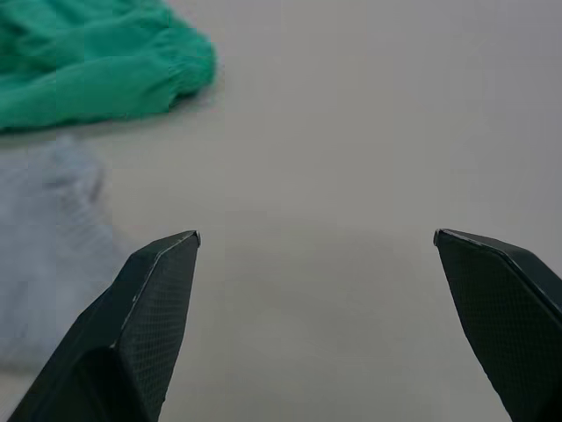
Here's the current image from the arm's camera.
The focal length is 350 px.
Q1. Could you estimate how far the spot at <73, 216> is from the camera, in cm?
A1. Approximately 18.2cm.

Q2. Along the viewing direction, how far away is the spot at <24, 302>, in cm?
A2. Approximately 14.9cm.

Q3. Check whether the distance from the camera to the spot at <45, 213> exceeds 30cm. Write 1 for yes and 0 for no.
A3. 0

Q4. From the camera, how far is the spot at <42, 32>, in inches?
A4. Approximately 10.4in.

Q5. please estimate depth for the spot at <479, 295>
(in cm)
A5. Approximately 7.9cm.

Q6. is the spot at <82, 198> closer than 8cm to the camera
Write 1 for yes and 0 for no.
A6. 0

